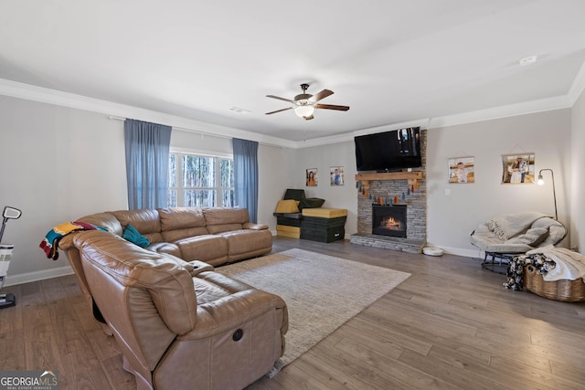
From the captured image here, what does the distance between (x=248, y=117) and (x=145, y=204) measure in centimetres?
243

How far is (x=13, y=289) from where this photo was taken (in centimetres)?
322

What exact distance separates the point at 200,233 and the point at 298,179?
372 centimetres

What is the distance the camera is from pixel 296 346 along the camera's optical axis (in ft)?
6.72

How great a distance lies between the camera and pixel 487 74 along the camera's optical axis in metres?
3.06

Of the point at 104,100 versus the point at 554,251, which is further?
the point at 104,100

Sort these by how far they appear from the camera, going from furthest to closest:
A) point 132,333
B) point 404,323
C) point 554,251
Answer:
point 554,251 > point 404,323 > point 132,333

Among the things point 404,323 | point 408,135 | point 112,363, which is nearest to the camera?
point 112,363

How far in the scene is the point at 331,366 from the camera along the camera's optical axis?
1.82 metres

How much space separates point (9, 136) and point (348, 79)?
14.7ft

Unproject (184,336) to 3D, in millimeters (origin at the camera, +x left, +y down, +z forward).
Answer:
(544, 712, 1277)

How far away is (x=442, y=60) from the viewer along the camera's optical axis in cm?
273

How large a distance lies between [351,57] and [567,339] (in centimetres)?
319

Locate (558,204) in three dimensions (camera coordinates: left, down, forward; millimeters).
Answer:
(-4113, 141, 3926)

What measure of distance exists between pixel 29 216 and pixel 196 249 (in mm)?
2243

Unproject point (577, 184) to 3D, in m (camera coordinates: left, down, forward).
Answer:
(-3.93, -0.15, 3.51)

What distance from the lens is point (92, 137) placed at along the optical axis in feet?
13.1

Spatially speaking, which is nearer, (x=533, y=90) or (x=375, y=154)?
(x=533, y=90)

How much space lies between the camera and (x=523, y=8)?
1.96 meters

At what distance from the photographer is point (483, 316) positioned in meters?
2.51

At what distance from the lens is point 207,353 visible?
1.37 metres

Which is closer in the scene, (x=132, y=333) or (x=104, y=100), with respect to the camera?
(x=132, y=333)

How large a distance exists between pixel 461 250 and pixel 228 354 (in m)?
4.87
